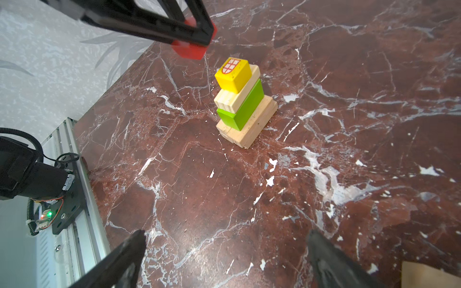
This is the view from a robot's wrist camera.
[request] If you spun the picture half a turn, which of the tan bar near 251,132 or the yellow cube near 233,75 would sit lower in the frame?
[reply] the yellow cube
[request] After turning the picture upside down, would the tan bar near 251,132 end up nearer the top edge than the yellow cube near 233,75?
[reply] yes
